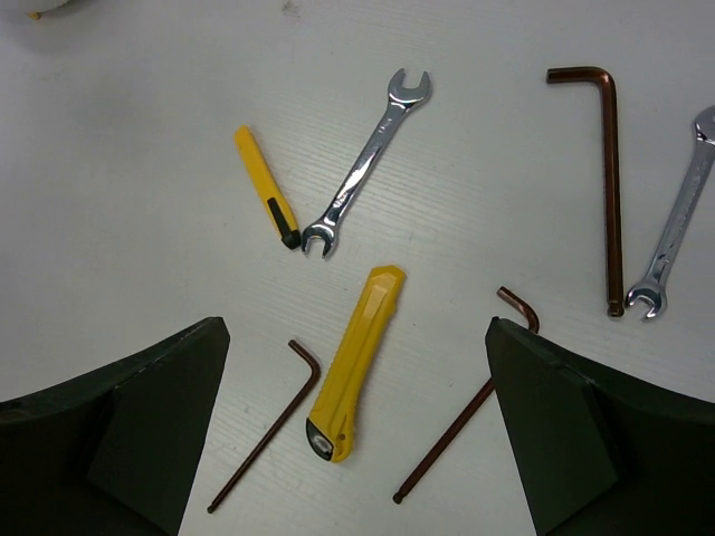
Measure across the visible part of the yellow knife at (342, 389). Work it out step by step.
Real size ≈ 12.3 cm
Edge pixels: (322, 457), (381, 267)
Size in pixels = √((381 − 322)² + (457 − 267)²) = 199 px
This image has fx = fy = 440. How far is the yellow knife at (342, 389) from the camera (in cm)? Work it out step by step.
Depth = focal length × real size / size in pixels = 440 × 12.3 / 199 = 27.2 cm
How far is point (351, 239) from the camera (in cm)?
29.9
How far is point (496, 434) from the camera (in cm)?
25.9
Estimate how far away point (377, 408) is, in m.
0.278
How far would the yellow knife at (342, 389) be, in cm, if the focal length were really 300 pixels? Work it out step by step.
Depth = focal length × real size / size in pixels = 300 × 12.3 / 199 = 18.5 cm
